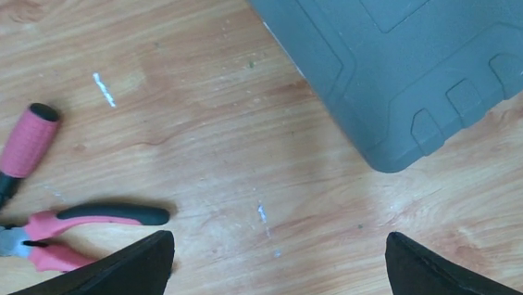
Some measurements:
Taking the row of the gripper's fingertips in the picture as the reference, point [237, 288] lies below it.
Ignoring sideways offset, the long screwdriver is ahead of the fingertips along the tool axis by 10.9 centimetres.
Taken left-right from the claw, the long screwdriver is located 17.2 centimetres to the left.
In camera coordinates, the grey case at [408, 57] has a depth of 18.9 centimetres.
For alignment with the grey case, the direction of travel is right.
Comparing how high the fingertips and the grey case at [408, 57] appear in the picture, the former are lower.
